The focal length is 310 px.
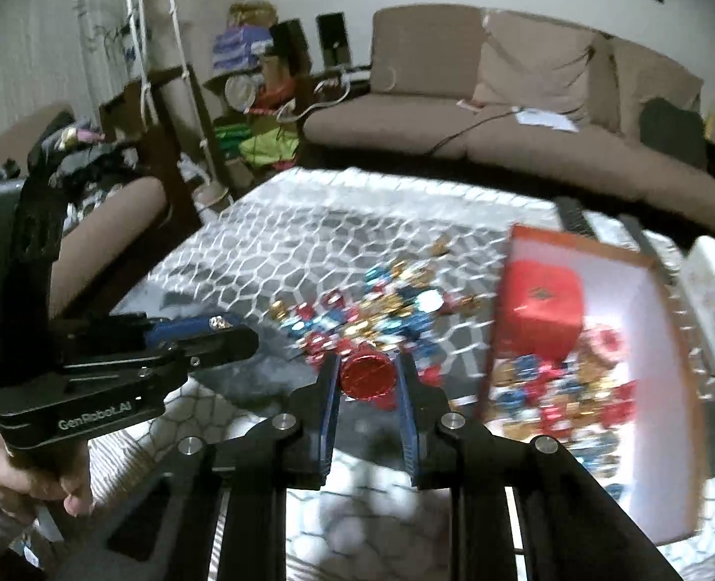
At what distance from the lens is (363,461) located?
0.686ft

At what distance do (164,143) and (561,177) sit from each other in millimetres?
1226

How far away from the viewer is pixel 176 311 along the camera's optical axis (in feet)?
1.16

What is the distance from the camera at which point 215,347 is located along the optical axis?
0.434 feet

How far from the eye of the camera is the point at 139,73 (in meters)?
0.68

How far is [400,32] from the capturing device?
110.8cm

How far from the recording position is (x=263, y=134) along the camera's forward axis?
125.2 centimetres

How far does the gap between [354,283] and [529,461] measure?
30.1 centimetres

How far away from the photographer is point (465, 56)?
1016mm

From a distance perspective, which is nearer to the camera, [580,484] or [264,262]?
[580,484]

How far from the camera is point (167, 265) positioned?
43.3 centimetres

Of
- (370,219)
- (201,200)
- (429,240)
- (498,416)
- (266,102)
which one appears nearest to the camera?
(498,416)

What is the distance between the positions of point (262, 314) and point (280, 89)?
1.45m

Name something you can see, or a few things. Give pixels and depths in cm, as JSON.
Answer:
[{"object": "red pouch", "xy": [541, 303], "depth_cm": 21.6}, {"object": "brown sofa", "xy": [518, 128], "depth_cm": 75.9}, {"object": "grey patterned cloth", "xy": [293, 243], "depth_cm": 42.7}, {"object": "red foil candy", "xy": [368, 377], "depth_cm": 11.6}]

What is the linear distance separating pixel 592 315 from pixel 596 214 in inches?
9.27

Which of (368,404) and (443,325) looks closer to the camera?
(368,404)

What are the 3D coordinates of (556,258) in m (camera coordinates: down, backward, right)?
(-0.030, -0.246, 0.186)

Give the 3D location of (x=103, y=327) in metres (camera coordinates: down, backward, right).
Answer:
(0.021, -0.131, -0.144)
